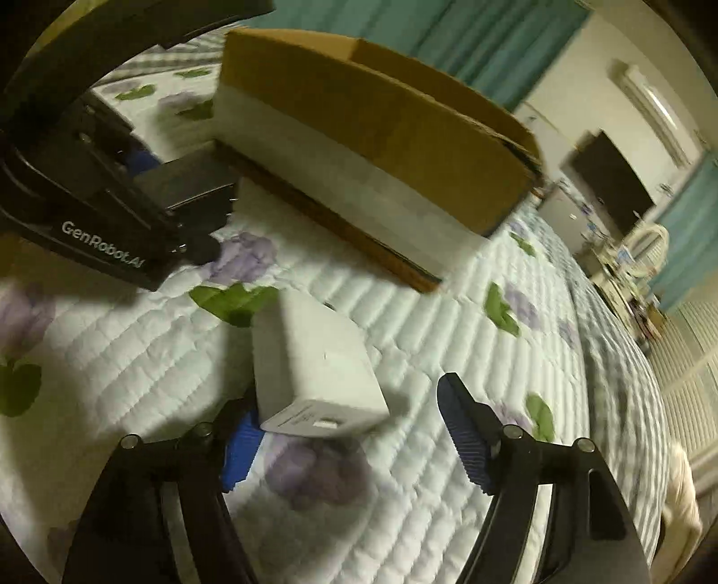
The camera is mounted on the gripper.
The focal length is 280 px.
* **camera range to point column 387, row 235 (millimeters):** 158
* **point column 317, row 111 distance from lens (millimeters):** 120
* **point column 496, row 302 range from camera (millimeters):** 188
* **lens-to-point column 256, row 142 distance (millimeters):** 151
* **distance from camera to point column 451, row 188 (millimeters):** 121
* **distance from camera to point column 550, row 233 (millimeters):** 424
